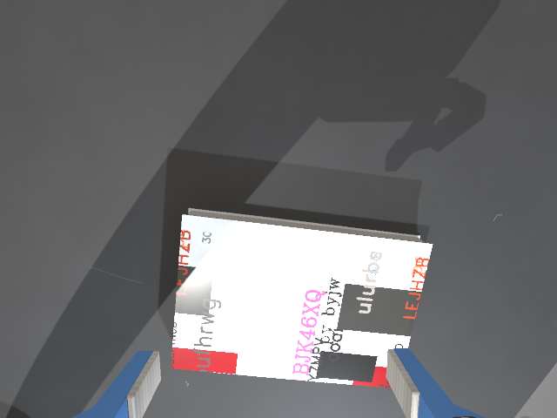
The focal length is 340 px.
- how far away is the book at (293, 298) from the camera in this shot
(A) 17 centimeters (B) 25 centimeters
- (B) 25 centimeters
- Depth comparison between the point at (403, 127) and the point at (553, 406): which is farther?
(A) the point at (403, 127) (B) the point at (553, 406)
- (B) the point at (553, 406)
- Straight-line distance, the point at (144, 18) to the point at (494, 37)?
(A) 23 centimeters (B) 39 centimeters (C) 14 centimeters
- (A) 23 centimeters
